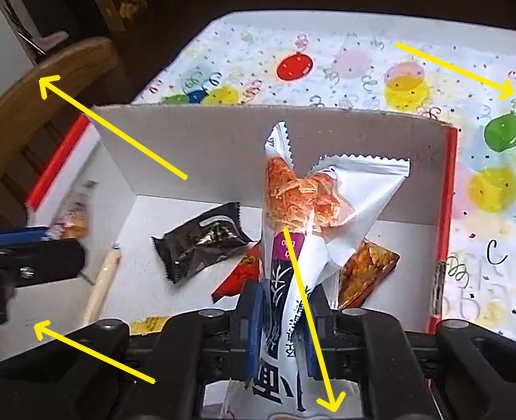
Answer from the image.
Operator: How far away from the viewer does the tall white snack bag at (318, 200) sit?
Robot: 13.5 centimeters
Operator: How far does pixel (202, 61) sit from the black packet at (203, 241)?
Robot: 27.5 centimeters
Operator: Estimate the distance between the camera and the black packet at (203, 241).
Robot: 33.9 centimeters
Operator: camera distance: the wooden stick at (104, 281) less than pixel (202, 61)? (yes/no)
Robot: yes
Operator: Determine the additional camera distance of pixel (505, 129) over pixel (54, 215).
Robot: 4.8 centimeters
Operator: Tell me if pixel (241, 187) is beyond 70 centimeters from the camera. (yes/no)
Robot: no
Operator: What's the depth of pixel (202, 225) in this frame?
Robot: 34.8 centimeters
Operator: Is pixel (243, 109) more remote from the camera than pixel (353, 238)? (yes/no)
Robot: yes
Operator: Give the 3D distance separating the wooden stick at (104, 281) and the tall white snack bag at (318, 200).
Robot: 28.1 centimeters
